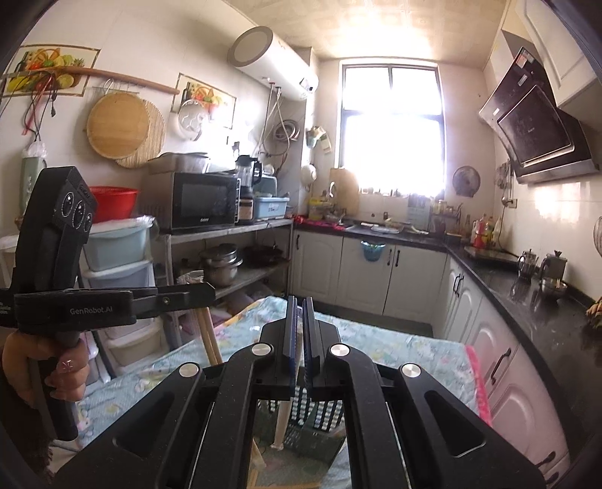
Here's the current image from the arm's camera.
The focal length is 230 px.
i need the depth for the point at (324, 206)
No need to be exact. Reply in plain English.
About 2.2 m.

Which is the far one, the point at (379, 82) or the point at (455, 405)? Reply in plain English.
The point at (379, 82) is the farther one.

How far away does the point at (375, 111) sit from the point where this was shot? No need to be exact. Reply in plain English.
The point at (375, 111) sits about 2.1 m away.

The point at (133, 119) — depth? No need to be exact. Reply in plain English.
It's about 0.8 m away.

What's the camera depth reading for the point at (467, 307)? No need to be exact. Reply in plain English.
Somewhere near 0.9 m.

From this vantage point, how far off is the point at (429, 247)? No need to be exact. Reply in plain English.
Roughly 1.5 m from the viewpoint.

